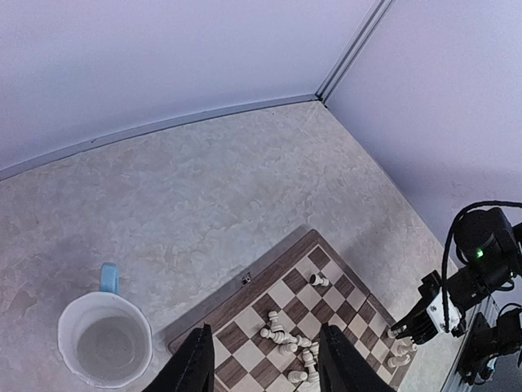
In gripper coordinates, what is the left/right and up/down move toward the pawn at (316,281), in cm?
7.6 centimetres to the right, 19.1 centimetres down

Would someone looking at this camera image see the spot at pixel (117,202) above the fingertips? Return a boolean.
True

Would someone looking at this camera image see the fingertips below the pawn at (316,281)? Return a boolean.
True

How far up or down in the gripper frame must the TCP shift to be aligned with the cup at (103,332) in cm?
16.5 centimetres down

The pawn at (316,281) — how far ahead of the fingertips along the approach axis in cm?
23.4 centimetres

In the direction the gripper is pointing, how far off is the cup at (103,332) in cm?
10.9 centimetres

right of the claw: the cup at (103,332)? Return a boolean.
False

